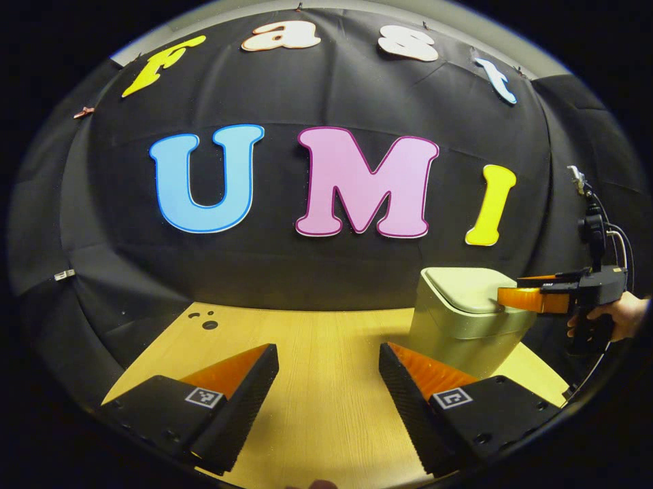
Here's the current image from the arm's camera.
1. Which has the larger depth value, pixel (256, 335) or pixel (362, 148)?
Pixel (256, 335).
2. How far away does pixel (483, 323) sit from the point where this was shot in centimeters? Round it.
23 centimeters.
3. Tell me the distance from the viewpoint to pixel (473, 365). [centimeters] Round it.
26 centimeters.
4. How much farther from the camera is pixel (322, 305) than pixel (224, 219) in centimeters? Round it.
14 centimeters.
